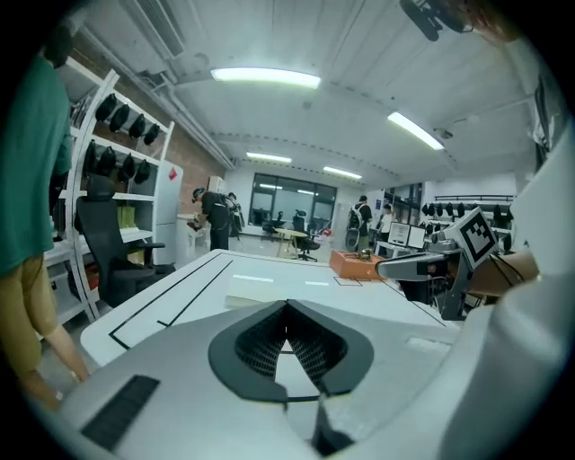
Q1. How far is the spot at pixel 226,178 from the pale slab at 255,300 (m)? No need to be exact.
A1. About 5.2 meters

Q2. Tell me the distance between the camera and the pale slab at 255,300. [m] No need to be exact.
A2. About 0.3 meters

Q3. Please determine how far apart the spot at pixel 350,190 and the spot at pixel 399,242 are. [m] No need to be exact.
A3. About 3.2 meters

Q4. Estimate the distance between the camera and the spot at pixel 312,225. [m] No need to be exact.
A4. About 5.0 meters

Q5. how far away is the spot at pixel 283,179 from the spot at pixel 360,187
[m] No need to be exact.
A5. About 3.1 meters

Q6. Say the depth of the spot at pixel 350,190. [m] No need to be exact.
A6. About 5.0 meters

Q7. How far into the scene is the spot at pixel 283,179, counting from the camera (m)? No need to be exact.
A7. About 4.7 meters

